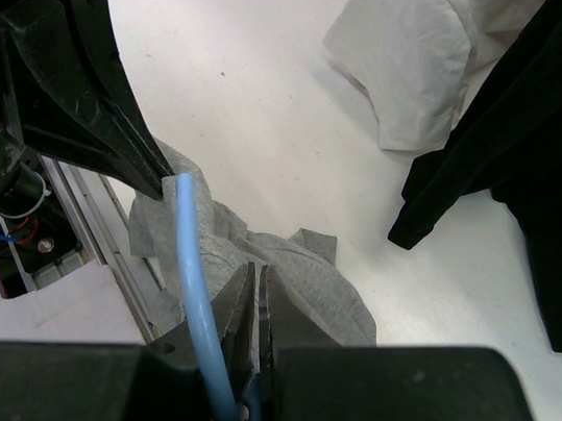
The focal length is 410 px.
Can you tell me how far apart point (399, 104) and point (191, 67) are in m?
0.31

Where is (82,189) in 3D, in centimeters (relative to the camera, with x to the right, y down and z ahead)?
(-25.8, -2.8, 52.7)

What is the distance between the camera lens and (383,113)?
1.638ft

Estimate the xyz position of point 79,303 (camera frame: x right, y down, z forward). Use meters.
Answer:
(-0.230, 0.107, 0.457)

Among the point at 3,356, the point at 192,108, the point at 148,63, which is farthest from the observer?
the point at 148,63

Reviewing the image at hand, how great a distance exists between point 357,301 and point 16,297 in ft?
1.28

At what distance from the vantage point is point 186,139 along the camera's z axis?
1.792 ft

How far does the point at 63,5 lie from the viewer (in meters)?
0.16

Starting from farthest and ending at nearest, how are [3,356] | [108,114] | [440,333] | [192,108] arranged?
[192,108] > [440,333] > [108,114] > [3,356]

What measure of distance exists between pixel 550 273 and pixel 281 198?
0.998 ft

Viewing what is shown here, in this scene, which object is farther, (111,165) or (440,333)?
(440,333)

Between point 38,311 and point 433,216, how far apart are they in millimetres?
437

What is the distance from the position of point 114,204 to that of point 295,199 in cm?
23.0

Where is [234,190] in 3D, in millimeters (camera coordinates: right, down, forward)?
(-58, -25, 511)

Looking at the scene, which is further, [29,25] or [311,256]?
[311,256]

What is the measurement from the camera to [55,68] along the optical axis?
170 mm

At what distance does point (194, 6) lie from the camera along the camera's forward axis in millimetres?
648

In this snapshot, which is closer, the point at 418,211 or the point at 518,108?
the point at 518,108

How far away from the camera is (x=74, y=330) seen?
445mm

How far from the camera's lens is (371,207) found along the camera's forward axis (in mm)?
492

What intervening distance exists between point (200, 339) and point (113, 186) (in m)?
0.50

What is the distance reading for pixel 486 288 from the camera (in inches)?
17.51

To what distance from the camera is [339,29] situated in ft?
1.57
